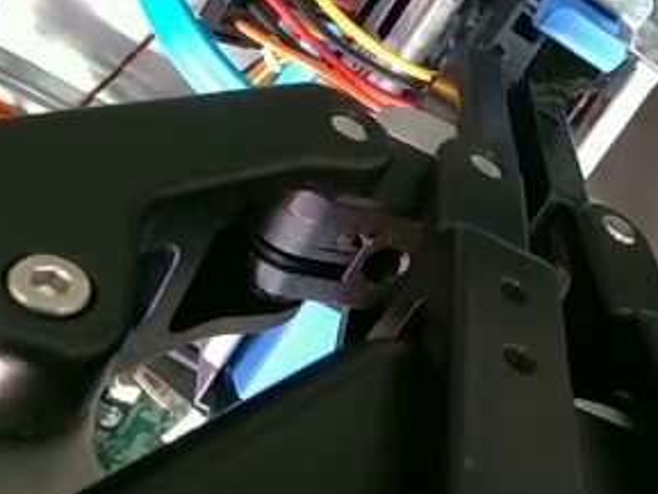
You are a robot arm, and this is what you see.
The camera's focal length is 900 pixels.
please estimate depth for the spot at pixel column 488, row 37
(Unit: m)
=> 0.161
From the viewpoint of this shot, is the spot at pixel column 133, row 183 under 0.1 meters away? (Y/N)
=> Y.
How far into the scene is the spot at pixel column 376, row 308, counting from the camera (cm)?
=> 11.5
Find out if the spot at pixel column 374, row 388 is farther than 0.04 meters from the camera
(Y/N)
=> Y.
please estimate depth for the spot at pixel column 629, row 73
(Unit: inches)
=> 6.5
